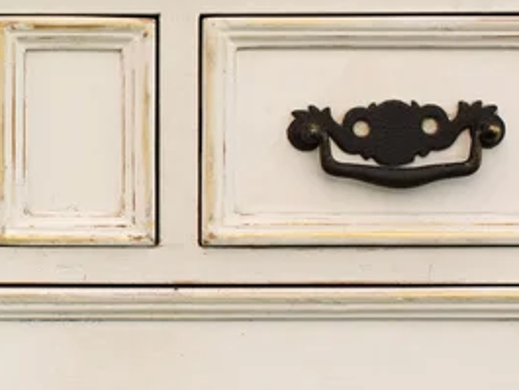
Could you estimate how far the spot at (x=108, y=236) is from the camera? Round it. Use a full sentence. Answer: From the viewpoint of this photo, the spot at (x=108, y=236) is 102 centimetres away.
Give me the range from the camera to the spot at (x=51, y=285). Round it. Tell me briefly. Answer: The spot at (x=51, y=285) sits 102 centimetres from the camera.
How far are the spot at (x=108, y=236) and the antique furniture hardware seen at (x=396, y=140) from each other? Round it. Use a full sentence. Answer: The spot at (x=108, y=236) and the antique furniture hardware seen at (x=396, y=140) are 17 centimetres apart.
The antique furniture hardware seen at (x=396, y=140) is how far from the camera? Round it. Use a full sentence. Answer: From where the picture was taken, the antique furniture hardware seen at (x=396, y=140) is about 101 centimetres away.
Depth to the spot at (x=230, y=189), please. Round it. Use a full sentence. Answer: Looking through the camera, the spot at (x=230, y=189) is about 102 centimetres away.
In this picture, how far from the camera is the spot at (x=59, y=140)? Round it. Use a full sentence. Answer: Seen from the camera, the spot at (x=59, y=140) lies at a depth of 101 centimetres.
